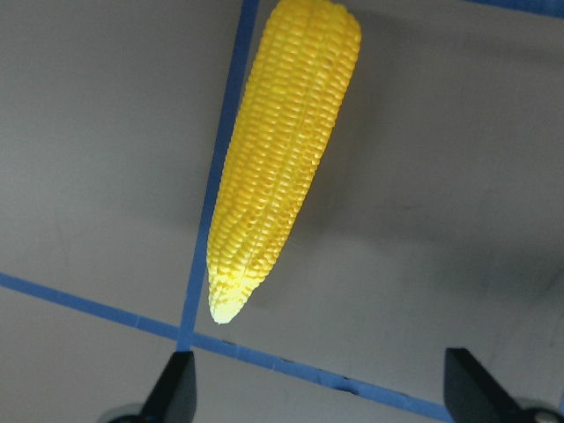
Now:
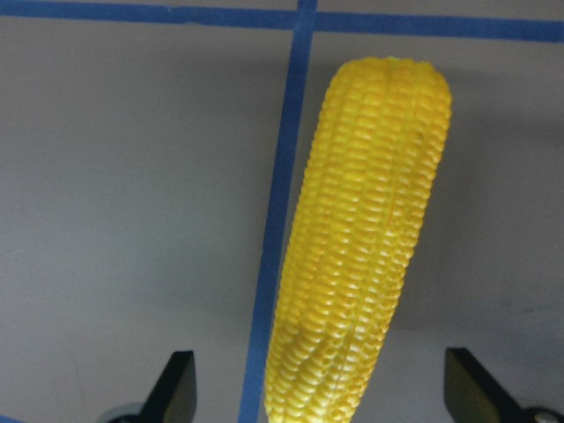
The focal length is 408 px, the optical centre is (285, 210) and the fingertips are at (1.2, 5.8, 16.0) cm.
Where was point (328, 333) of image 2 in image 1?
[252, 205]
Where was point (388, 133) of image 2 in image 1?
[305, 58]
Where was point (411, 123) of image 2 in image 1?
[323, 52]
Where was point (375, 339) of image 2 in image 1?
[287, 214]
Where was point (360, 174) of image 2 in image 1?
[283, 88]
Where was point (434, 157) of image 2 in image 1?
[341, 81]
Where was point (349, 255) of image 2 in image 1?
[270, 149]
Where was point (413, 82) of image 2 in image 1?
[328, 19]
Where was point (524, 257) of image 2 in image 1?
[408, 168]
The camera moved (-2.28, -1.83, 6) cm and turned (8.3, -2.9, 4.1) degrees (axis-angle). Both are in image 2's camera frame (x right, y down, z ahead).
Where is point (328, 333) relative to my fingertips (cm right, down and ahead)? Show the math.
Same point in image 1: (252, 205)
Lens distortion: small
With the camera's turn undone = (252, 205) rotated by (-8.3, 2.9, -4.1) degrees = (274, 266)
Disparity in y = 266 - 333 = -67 px
Pixels from centre = 266 - 210 = 56 px
Depth = (focal length * move down - pixels from centre * move ahead) / disparity = (408 * (-1.83) - 56 * 6) / (-67) = (-746.64 - 336) / (-67) = -1082.64 / (-67) = 16.2 cm
Right of the camera = (x - centre x) * depth / focal length = (328 - 285) * 16.2 / 408 = 1.7 cm
Down from the camera = (y - centre y) * depth / focal length = (333 - 210) * 16.2 / 408 = 4.9 cm
Offset = (right, down, depth) - fingertips = (1.7, 4.9, 16.2) - (1.2, 5.8, 16.0) = (0.5, -0.9, 0.2) cm
Between the fingers? yes
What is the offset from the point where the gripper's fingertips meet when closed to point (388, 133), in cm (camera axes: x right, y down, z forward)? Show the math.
Same point in image 1: (305, 58)
Lens distortion: small
With the camera's turn undone = (305, 58) rotated by (-8.3, 2.9, -4.1) degrees = (316, 120)
Disparity in x = 316 - 388 = -72 px
Pixels from centre = 316 - 285 = 31 px
Depth = (focal length * move right - pixels from centre * move ahead) / disparity = (408 * (-2.28) - 31 * 6) / (-72) = (-930.24 - 186) / (-72) = -1116.24 / (-72) = 15.5 cm
Right of the camera = (x - centre x) * depth / focal length = (388 - 285) * 15.5 / 408 = 3.9 cm
Down from the camera = (y - centre y) * depth / focal length = (133 - 210) * 15.5 / 408 = -2.9 cm
Offset = (right, down, depth) - fingertips = (3.9, -2.9, 15.5) - (1.2, 5.8, 16.0) = (2.7, -8.7, -0.5) cm
Between the fingers? no
